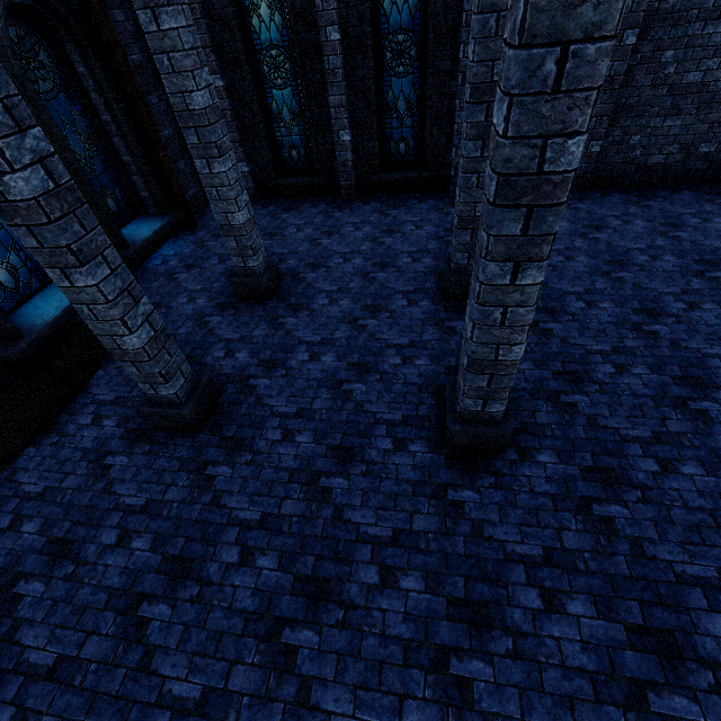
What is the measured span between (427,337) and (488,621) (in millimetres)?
3834

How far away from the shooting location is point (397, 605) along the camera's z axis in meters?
3.39

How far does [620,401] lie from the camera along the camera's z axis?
4711 mm

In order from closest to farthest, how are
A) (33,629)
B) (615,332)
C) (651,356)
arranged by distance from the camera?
1. (33,629)
2. (651,356)
3. (615,332)

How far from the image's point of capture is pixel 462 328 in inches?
236

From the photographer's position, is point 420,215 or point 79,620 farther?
point 420,215

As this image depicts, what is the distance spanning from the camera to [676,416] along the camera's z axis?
4.48 metres

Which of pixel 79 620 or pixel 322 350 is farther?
pixel 322 350

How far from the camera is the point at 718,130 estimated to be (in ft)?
26.4

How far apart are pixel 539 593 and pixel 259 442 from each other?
351cm

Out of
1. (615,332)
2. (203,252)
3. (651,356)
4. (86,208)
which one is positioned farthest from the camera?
(203,252)

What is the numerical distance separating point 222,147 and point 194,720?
6661 mm

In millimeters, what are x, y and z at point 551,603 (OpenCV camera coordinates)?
(1741, 2214, 3287)

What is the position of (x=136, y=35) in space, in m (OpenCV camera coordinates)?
(-5.16, -7.49, 8.31)

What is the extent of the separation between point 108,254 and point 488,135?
4707 millimetres

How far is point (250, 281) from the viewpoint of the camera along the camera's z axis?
22.4 ft

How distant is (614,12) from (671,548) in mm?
4305

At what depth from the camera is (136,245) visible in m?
8.12

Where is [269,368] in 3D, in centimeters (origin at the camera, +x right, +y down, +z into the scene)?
(-145, 14, 578)

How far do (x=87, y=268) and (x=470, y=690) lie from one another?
16.2ft

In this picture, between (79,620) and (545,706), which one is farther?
(79,620)

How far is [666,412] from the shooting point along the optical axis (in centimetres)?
453

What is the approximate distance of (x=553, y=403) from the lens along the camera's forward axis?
15.7 feet
